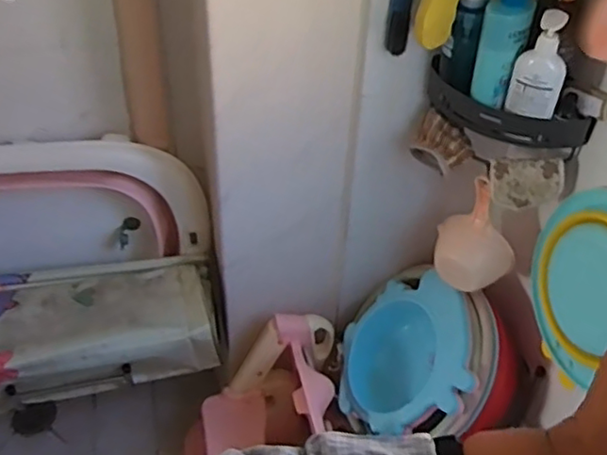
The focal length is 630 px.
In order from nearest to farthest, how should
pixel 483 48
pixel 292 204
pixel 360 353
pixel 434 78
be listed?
pixel 483 48
pixel 434 78
pixel 292 204
pixel 360 353

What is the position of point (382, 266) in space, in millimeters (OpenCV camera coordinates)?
(178, 87, 1416)

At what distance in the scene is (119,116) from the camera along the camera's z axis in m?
1.289

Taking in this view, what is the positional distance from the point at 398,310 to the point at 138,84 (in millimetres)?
706

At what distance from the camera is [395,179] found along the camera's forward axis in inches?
49.12

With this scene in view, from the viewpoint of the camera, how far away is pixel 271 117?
1082mm

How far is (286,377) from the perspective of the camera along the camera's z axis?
144.3cm

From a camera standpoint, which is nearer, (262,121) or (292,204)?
(262,121)

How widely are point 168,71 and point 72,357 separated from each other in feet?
1.895

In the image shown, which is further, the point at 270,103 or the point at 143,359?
the point at 143,359

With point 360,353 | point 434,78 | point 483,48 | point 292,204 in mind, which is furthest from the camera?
point 360,353

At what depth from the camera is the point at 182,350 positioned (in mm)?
1289

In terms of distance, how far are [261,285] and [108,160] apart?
40.3cm

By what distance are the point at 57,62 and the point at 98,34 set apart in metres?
0.093

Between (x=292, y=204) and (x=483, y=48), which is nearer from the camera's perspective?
(x=483, y=48)

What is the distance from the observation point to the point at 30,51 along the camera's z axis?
3.757 ft

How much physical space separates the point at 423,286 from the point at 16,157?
840mm

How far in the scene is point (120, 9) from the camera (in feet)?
3.835

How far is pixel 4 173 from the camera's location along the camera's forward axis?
1.234m

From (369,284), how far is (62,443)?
85.5 centimetres

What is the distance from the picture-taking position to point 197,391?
5.395ft

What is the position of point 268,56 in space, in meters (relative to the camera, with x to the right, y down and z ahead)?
(-0.057, -0.275, 1.014)

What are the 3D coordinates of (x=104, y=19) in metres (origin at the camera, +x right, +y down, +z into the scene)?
(-0.373, -0.390, 1.190)
